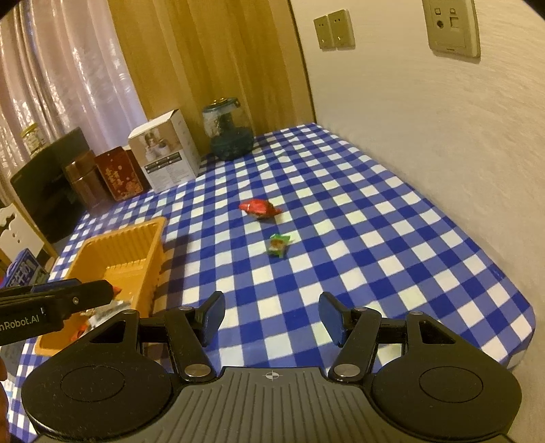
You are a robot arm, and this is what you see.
[request] How much is the distance from the point at (228, 162) to the orange tray at pixel (116, 245)? Give it in mm.
[reply] The real-world distance between the point at (228, 162) and the orange tray at pixel (116, 245) is approximately 380 millimetres.
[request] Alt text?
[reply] A robot gripper over a table with a blue and white checkered cloth, an orange bin and a few small items.
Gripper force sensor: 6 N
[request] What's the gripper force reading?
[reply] The gripper force reading is 6 N.
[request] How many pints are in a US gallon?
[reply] There are 8 US pints in a US gallon.
[request] what's the gap in depth from the point at (422, 346) to the point at (150, 144)
Give it in mm.
[reply] The camera's distance to the point at (150, 144) is greater than its distance to the point at (422, 346) by 511 millimetres.
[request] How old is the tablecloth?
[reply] I can't tell the tablecloth's age from a photo.
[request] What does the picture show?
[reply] A wide-angle view past black gripper fingers shows a checkered tablecloth with two small objects in the middle, an orange bin on the left, and boxes and containers near a curtained window.
